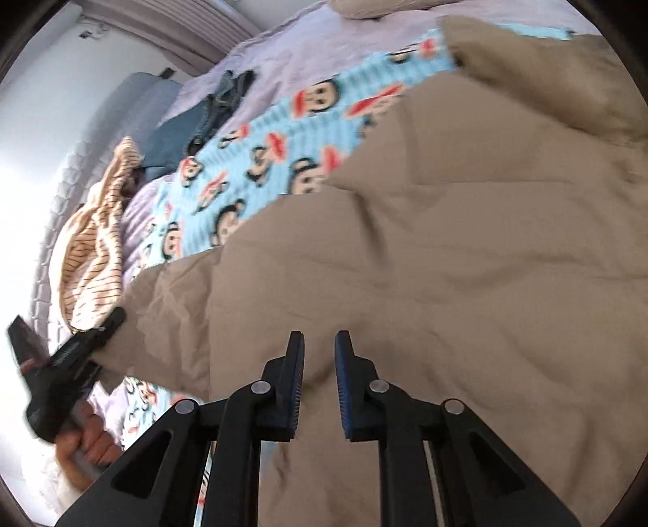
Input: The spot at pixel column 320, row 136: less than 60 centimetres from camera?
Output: yes
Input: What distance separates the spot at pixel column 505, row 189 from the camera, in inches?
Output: I'd say 3.5 inches.
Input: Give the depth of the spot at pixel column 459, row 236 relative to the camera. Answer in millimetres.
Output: Close to 101 millimetres.
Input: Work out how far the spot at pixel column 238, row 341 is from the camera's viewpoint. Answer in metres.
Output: 0.180 metres.
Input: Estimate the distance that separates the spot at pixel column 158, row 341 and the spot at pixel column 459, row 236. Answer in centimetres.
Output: Around 25.0 centimetres.
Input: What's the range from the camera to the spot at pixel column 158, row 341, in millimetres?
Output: About 197 millimetres from the camera.
